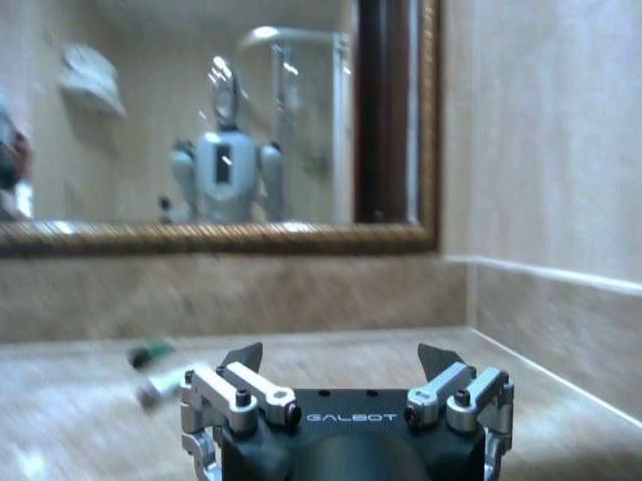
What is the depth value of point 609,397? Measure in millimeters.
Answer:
~434 mm
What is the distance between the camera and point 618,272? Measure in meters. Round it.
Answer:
~0.43 m
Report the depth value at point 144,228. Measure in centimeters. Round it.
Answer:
~63 cm
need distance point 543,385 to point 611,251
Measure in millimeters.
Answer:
~172 mm
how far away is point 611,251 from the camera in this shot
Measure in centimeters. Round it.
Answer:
~44 cm
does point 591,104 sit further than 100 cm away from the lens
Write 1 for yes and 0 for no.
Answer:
0
